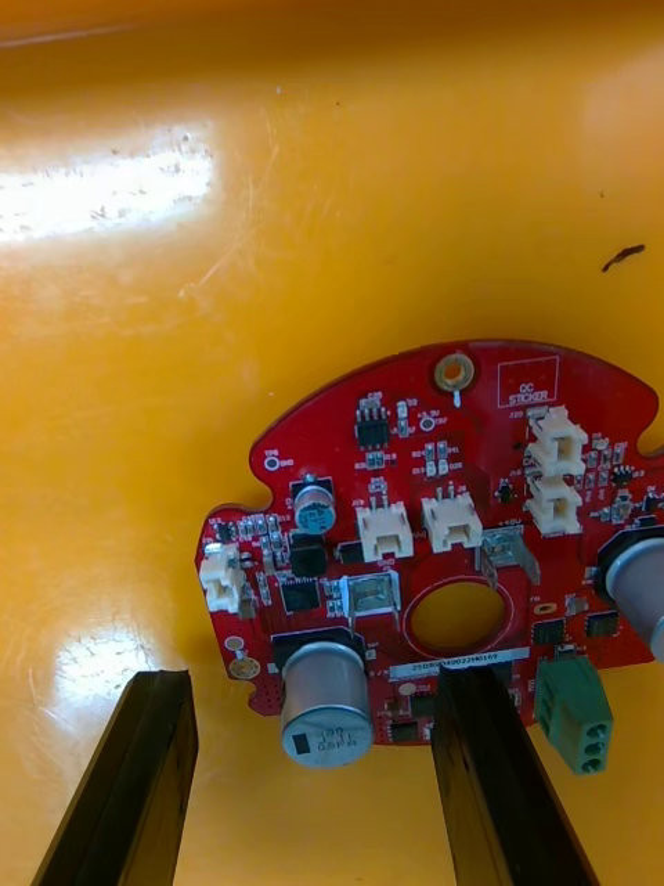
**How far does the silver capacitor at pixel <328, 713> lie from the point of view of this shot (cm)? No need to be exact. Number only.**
9

